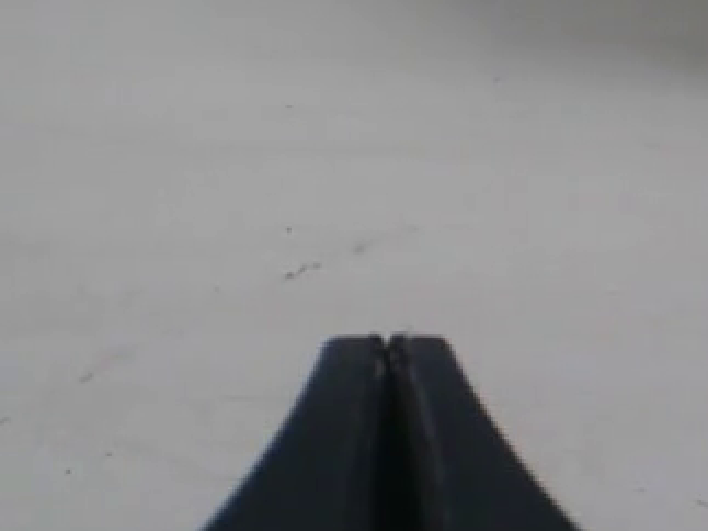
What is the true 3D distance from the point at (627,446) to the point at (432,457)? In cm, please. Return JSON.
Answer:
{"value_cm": 26}
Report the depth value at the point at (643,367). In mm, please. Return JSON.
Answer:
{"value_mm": 357}
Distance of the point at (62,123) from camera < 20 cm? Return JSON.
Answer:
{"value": false}
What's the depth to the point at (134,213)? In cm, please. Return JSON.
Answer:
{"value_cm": 41}
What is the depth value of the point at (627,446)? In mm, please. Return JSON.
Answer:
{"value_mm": 334}
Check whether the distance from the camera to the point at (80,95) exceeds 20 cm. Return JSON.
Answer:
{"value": true}
